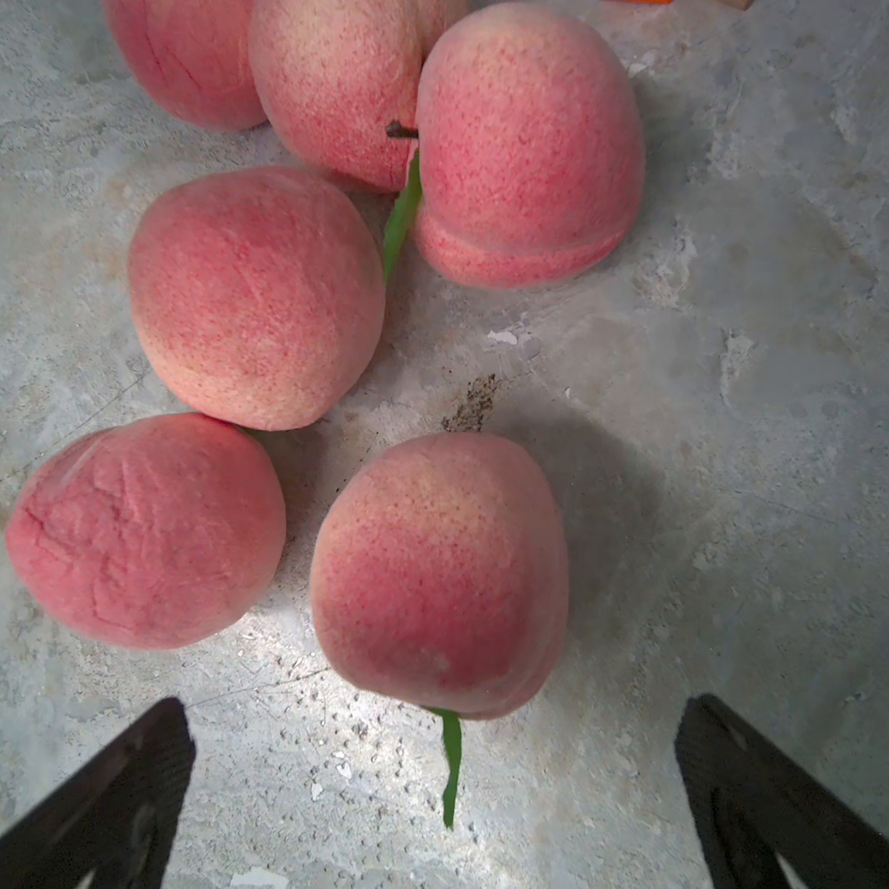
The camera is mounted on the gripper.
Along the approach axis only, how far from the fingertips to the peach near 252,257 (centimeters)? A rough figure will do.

7 cm

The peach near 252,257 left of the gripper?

yes

